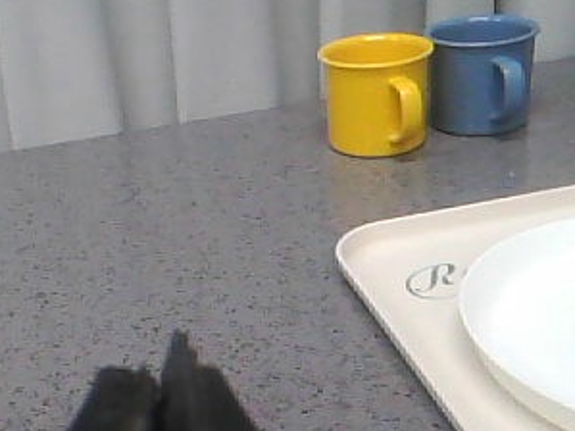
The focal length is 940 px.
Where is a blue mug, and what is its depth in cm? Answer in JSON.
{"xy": [483, 52], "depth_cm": 62.8}
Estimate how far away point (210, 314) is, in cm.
48.5
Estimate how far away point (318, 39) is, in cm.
76.9
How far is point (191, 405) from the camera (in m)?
0.106
